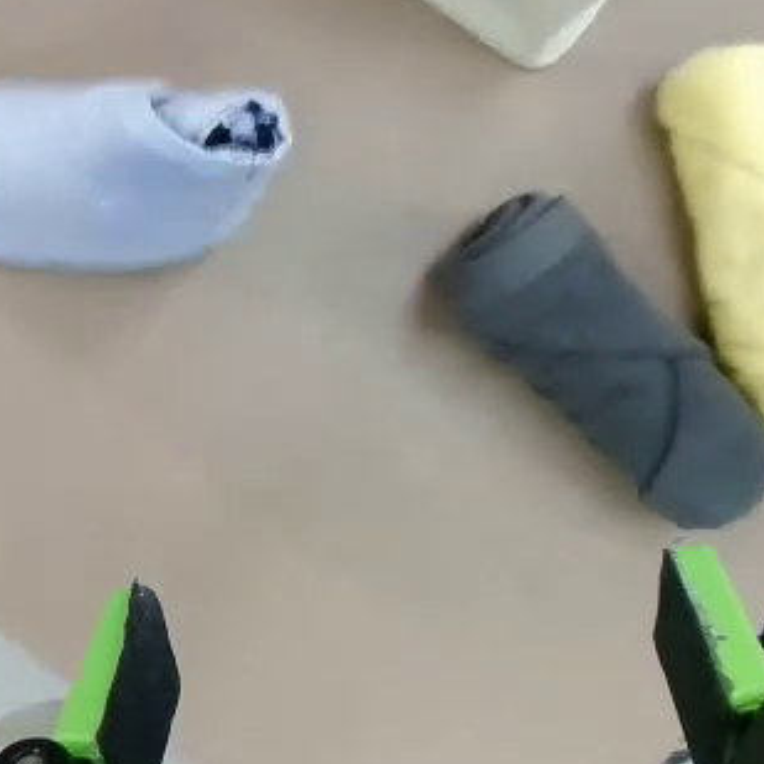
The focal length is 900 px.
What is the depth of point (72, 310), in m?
0.450
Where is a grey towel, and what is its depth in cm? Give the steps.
Position in the image: (532, 285)
Edges: (566, 413), (662, 317)
Size in the image = sqrt((662 - 566)**2 + (413 - 317)**2) = 136 px
Real size ~ 6.7 cm
Depth = focal length * real size / size in the image = 900 * 6.7 / 136 = 44.3 cm
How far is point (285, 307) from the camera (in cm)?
46.5
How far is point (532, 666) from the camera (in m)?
0.481
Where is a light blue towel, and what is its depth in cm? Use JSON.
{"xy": [137, 174], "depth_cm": 29.1}
